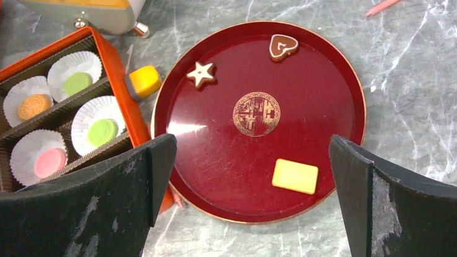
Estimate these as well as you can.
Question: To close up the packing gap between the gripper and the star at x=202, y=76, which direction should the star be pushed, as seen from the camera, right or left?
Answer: Right

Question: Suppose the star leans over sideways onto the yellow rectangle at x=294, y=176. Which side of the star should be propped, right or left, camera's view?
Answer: Right

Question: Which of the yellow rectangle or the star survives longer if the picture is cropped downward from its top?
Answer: The yellow rectangle

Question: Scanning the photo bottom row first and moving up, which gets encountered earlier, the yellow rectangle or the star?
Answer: The yellow rectangle

